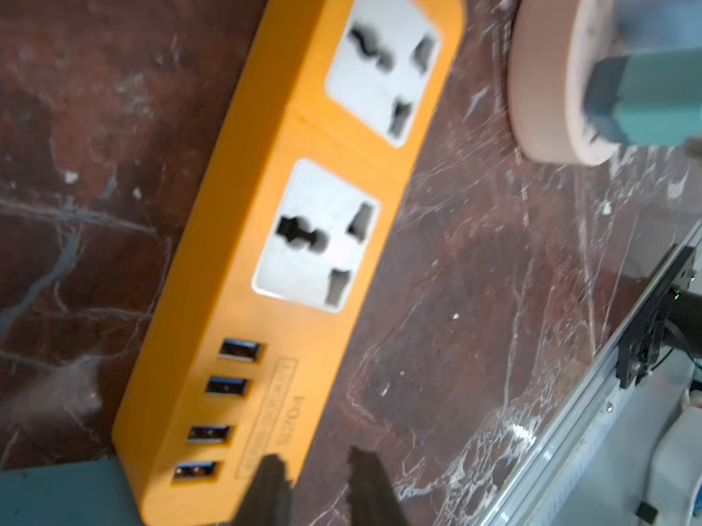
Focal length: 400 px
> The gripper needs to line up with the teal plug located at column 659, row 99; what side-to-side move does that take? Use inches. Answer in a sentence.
The arm's lateral step to align the jaws with the teal plug located at column 659, row 99 is 6 in right.
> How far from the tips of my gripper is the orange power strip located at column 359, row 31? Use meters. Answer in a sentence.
From the fingertips, the distance to the orange power strip located at column 359, row 31 comes to 0.10 m.
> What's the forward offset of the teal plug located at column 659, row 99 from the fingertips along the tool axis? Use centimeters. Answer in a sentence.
In the gripper's forward direction, the gap from the tips to the teal plug located at column 659, row 99 measures 11 cm.
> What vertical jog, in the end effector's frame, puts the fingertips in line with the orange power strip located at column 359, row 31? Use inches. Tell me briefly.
Shift 3 in up.
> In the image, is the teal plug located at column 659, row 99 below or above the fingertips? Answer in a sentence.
In the image, the teal plug located at column 659, row 99 is above the fingertips.
